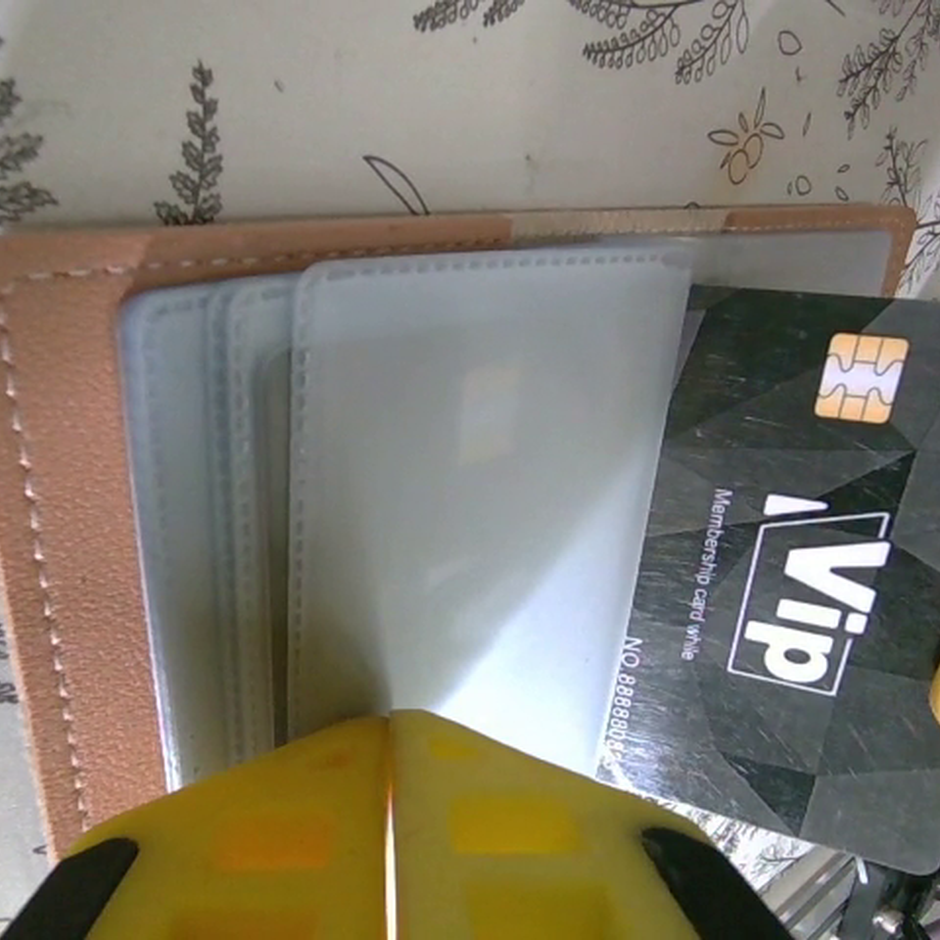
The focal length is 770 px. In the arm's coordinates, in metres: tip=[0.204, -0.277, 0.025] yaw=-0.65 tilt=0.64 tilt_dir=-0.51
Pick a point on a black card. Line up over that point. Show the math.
Black card: pixel (799, 588)
Going straight down, the gripper lands at: (336, 702)
Gap right in the image ≈ 0.058 m
Gap up in the image ≈ 0.011 m
Image right, in the arm's axes = (cos(yaw), sin(yaw)) = (cos(-0.65), sin(-0.65)) = (0.796, -0.605)
Image up, in the arm's axes = (-sin(yaw), cos(yaw)) = (0.605, 0.796)
Move = gap right × image right + gap up × image up = 0.058 × (0.796, -0.605) + 0.011 × (0.605, 0.796) = (0.053, -0.026) m
Target = tip + move = (0.204, -0.277) + (0.053, -0.026) = (0.257, -0.303) m
Distance to move = √(0.053² + (-0.026)²) = 0.059 m
Lined up already (within 0.02 m)? 0.059 ≥ 0.02, so no
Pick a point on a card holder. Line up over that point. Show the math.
Card holder: pixel (34, 549)
Going straight down, the gripper lands at: (336, 702)
Gap right in the image ≈ -0.034 m
Gap up in the image ≈ 0.035 m
Image right, in the arm's axes = (cos(yaw), sin(yaw)) = (cos(-0.65), sin(-0.65)) = (0.796, -0.605)
Image up, in the arm's axes = (-sin(yaw), cos(yaw)) = (0.605, 0.796)
Move = gap right × image right + gap up × image up = -0.034 × (0.796, -0.605) + 0.035 × (0.605, 0.796) = (-0.006, 0.048) m
Target = tip + move = (0.204, -0.277) + (-0.006, 0.048) = (0.198, -0.229) m
Distance to move = √((-0.006)² + 0.048²) = 0.048 m
Lined up already (within 0.02 m)? 0.048 ≥ 0.02, so no
